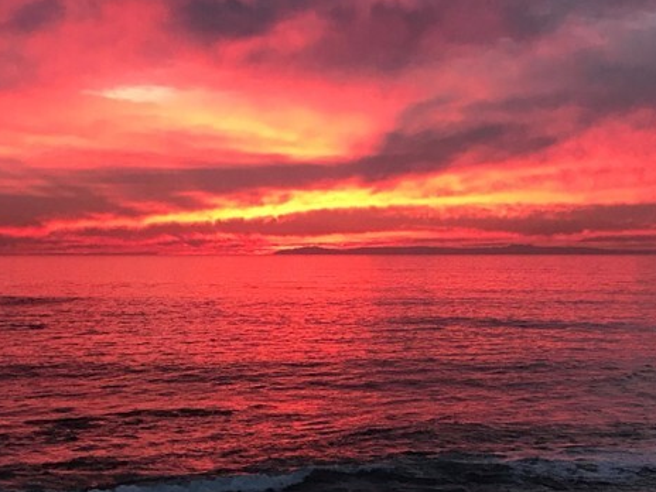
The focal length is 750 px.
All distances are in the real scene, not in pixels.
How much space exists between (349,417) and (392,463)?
675 cm

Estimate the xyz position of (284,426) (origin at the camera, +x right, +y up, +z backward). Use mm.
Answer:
(-1633, -6839, -27961)

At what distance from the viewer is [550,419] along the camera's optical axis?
2974 cm

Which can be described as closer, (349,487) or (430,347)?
(349,487)

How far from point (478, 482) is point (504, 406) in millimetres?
11184

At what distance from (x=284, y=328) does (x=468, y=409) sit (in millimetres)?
30827

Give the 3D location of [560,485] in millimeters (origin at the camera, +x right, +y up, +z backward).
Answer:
(6603, -6810, -20893)

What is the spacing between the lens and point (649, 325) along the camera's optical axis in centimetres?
6315

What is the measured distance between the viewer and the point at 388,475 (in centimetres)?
2182

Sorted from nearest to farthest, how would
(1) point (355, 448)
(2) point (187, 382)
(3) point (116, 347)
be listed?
(1) point (355, 448) < (2) point (187, 382) < (3) point (116, 347)

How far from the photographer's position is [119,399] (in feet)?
106

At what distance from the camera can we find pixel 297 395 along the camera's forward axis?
3421 centimetres

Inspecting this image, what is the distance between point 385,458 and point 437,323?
1660 inches

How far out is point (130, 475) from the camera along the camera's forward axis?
21360mm

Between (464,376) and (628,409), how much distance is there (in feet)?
30.4

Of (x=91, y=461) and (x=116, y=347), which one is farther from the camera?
(x=116, y=347)

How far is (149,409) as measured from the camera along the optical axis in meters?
30.7

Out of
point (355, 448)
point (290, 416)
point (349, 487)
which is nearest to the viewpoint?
point (349, 487)

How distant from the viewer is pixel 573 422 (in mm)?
29460

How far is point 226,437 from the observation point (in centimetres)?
2607

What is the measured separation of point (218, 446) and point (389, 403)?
33.2 ft

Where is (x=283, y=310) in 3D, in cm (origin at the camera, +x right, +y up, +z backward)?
(-475, -691, -7938)
